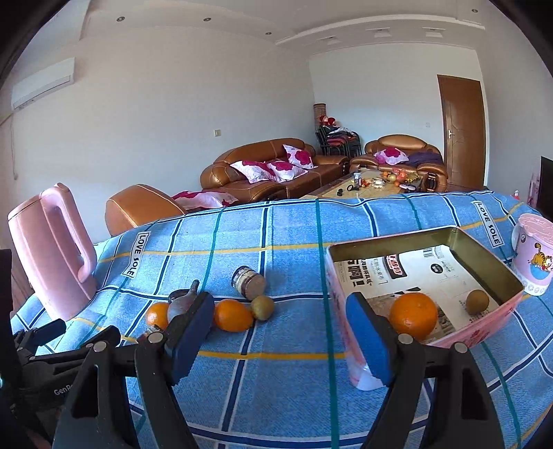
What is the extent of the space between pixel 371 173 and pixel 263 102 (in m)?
2.059

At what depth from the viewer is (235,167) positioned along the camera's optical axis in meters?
2.245

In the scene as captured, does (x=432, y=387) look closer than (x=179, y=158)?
Yes

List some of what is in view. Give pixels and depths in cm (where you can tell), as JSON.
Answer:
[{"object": "orange", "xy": [413, 316], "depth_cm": 14.0}, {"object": "pink tin", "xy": [491, 257]}]

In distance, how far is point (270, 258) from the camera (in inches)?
11.18

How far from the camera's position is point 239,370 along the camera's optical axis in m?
0.156

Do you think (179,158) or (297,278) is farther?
(179,158)

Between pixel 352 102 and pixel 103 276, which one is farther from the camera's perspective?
pixel 352 102

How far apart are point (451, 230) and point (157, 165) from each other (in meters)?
2.411

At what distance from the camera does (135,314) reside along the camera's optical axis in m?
0.224

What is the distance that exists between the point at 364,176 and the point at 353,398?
1.964m

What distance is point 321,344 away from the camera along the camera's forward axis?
0.172 metres

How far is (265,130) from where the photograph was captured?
9.727 feet

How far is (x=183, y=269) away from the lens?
0.289m

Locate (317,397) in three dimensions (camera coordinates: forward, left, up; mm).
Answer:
(125, -29, -120)

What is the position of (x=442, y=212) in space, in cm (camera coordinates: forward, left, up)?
(26.5, -26.2, 4.0)

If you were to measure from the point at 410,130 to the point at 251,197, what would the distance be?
323.4cm

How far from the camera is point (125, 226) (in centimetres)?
94.6
